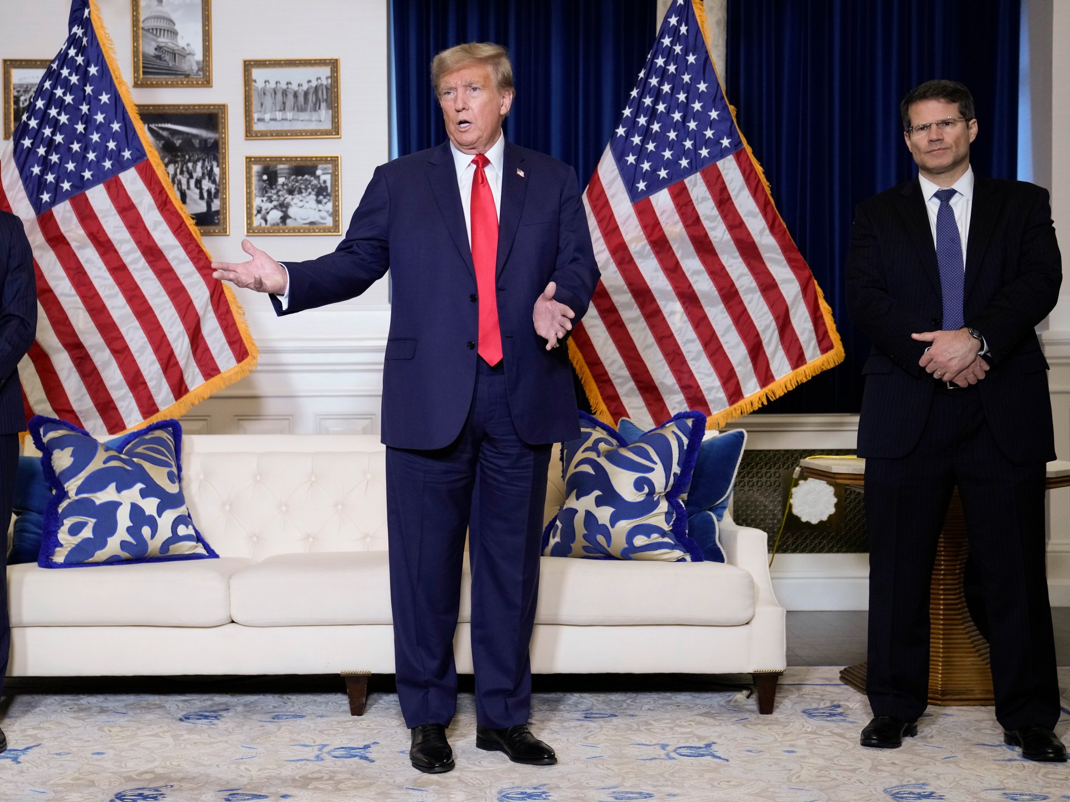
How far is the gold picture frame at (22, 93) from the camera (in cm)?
457.4
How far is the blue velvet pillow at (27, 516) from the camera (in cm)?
322.5
